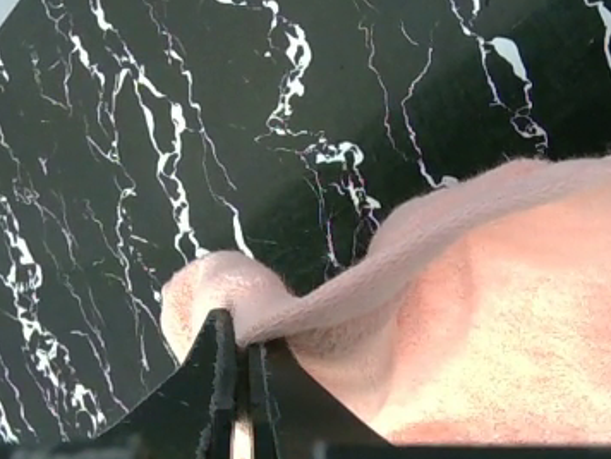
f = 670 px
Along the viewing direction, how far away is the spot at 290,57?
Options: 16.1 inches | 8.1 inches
16.1 inches
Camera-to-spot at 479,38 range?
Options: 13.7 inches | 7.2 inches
13.7 inches
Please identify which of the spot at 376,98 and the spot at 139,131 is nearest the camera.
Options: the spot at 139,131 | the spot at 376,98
the spot at 376,98
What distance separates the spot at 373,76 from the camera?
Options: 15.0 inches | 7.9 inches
15.0 inches
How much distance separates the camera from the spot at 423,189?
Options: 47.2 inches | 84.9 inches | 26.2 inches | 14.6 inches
14.6 inches
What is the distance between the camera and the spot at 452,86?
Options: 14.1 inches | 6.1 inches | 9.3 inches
14.1 inches
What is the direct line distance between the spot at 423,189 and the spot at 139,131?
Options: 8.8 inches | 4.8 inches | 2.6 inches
8.8 inches
